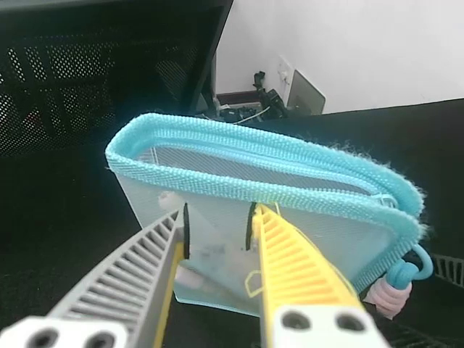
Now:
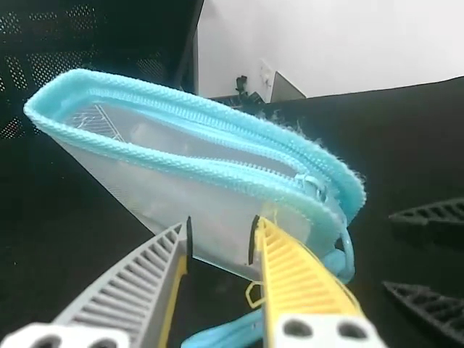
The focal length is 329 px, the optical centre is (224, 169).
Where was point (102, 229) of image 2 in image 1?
hidden
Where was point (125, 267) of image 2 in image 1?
on the gripper
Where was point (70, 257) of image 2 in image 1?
hidden
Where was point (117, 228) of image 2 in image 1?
hidden
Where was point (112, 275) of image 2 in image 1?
on the gripper
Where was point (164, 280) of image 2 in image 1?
on the gripper
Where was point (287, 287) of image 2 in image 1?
on the gripper
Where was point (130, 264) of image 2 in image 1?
on the gripper
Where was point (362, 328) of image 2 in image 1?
on the gripper
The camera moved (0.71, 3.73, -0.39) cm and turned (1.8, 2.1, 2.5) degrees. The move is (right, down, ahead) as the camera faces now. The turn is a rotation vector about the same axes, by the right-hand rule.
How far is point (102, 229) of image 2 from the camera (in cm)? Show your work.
Same point in image 1: hidden, so can't triangulate
Depth by eye ≈ 35.1 cm
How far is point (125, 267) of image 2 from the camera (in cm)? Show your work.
Same point in image 1: it moves with the camera, so can't triangulate
Depth by eye ≈ 10.6 cm
